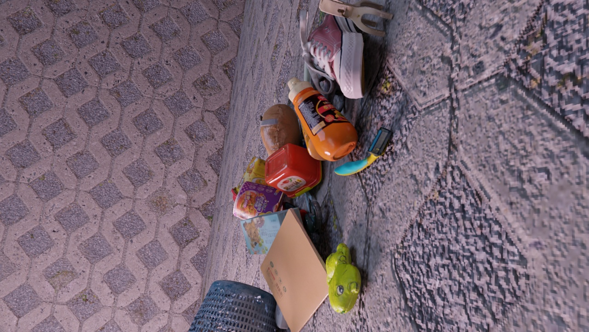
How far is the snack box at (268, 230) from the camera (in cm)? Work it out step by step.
Opposite edges: (244, 237), (301, 221)
Real size parallel to the image plane: about 11.7 cm
Size in the image = sqrt((301 - 244)^2 + (237 - 221)^2) = 59 px
Focal length: about 420 px
Depth = focal length * real size / size in the image = 420 * 11.7 / 59 = 83.3 cm
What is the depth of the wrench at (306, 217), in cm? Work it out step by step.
Opposite edges: (282, 209), (321, 209)
Real size parallel to the image plane: about 7.5 cm
Size in the image = 321 - 282 = 39 px
Depth = focal length * real size / size in the image = 420 * 7.5 / 39 = 80.8 cm
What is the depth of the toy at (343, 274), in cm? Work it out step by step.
Opposite edges: (339, 243), (347, 312)
Real size parallel to the image plane: about 9.3 cm
Size in the image = sqrt((347 - 339)^2 + (312 - 243)^2) = 69 px
Depth = focal length * real size / size in the image = 420 * 9.3 / 69 = 56.6 cm
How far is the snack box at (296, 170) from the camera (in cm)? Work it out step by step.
Opposite edges: (264, 171), (321, 171)
Real size parallel to the image plane: about 10.5 cm
Size in the image = 321 - 264 = 57 px
Depth = focal length * real size / size in the image = 420 * 10.5 / 57 = 77.4 cm
